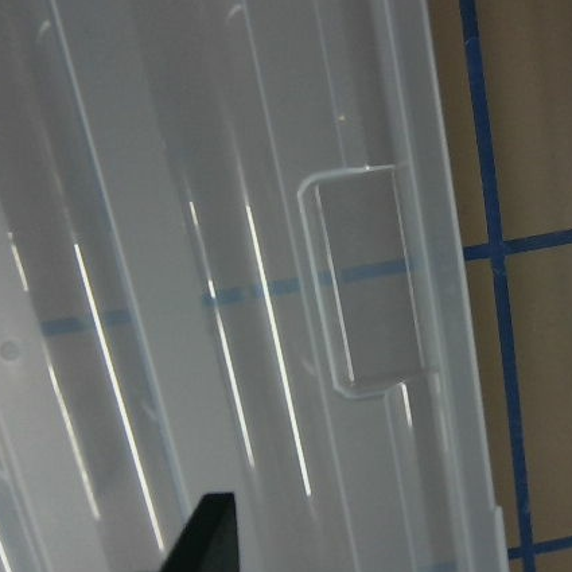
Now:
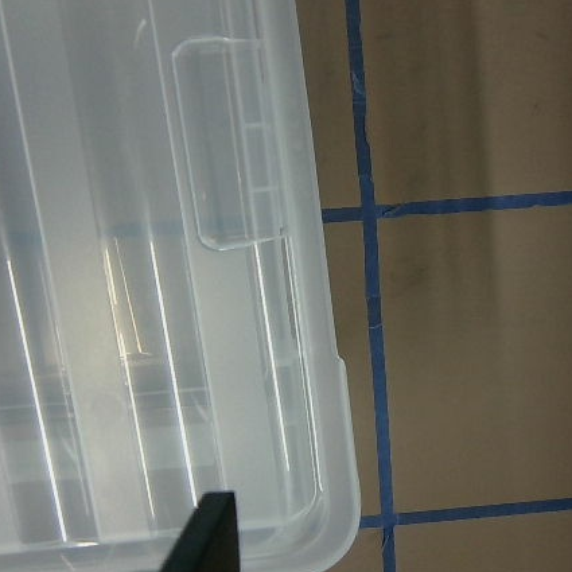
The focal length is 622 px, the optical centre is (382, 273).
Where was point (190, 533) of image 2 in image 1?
on the gripper
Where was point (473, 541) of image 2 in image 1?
out of view
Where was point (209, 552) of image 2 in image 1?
on the gripper
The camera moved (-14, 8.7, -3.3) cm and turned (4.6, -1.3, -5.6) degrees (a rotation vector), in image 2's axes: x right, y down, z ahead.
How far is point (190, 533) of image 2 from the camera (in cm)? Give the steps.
Same point in image 1: it moves with the camera, so can't triangulate
Depth by eye ≈ 12.5 cm
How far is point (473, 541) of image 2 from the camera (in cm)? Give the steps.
Same point in image 1: out of view, so can't triangulate
Depth by eye ≈ 49.1 cm
